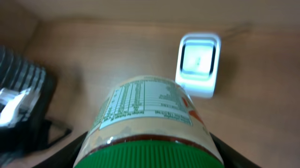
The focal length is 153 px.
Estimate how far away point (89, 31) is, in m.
0.604
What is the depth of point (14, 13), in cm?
68.5
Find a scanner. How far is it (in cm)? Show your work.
Pixel: (199, 63)
Edge pixels: (193, 95), (202, 33)
Span in pixels = sqrt((202 - 193)^2 + (95 - 33)^2) = 63 px
True span ≈ 14.9 cm
Distance = focal length * true span / span in pixels = 153 * 14.9 / 63 = 36.2 cm
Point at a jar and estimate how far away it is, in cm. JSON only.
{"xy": [150, 122], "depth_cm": 5.9}
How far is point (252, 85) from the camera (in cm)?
34.8
